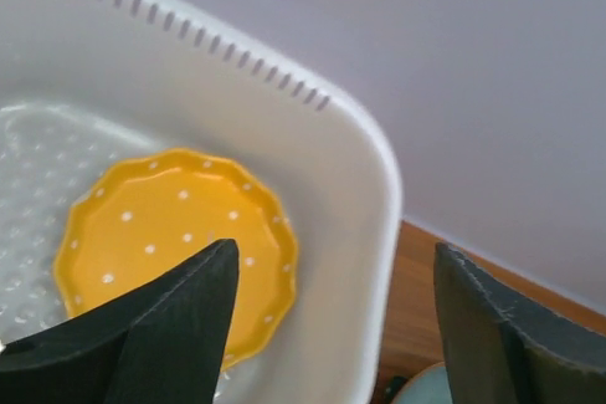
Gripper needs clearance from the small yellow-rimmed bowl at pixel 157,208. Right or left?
Right.
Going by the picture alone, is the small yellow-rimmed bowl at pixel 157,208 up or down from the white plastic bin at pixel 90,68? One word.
Down.
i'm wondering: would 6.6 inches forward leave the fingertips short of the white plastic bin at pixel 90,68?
Yes.
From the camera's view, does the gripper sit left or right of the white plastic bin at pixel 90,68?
Right.
